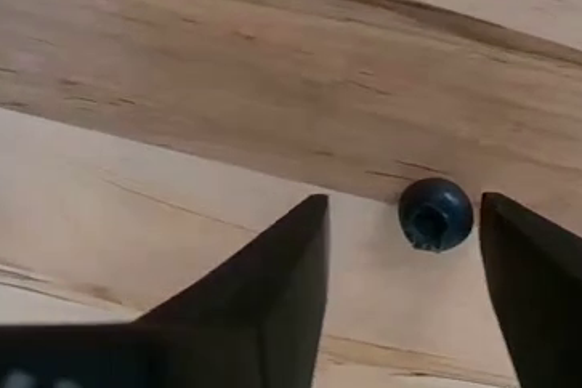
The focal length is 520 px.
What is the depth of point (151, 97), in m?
0.103
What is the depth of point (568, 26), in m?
0.097
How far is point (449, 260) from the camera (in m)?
0.125
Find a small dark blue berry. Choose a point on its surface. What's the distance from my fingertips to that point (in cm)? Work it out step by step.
Where the fingertips would meet: pixel (412, 214), depth ≈ 10.9 cm
Small dark blue berry: pixel (433, 214), depth ≈ 10.8 cm
Forward = object depth - fingertip depth = 10.8 - 10.9 = -0.1 cm
Right of the fingertips ≈ 0.4 cm
Down from the fingertips ≈ 0.0 cm
Straight-line distance = sqrt(forward^2 + right^2 + down^2) = sqrt((-0.1)^2 + 0.4^2 + 0.0^2) = 0.4 cm
